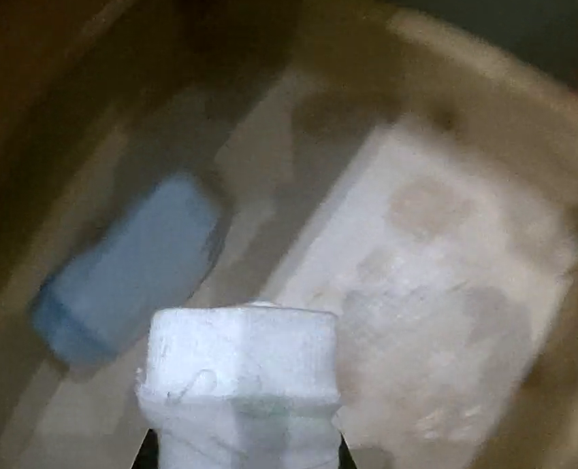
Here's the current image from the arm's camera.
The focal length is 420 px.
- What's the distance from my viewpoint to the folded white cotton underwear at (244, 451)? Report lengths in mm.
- About 80 mm
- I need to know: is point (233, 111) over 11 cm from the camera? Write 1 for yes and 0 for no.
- 1
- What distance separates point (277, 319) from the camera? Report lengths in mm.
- About 94 mm
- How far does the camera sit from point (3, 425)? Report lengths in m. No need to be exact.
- About 0.20 m
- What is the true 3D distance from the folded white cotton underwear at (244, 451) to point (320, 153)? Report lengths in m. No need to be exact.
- About 0.17 m
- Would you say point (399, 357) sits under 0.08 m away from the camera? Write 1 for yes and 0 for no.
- 0
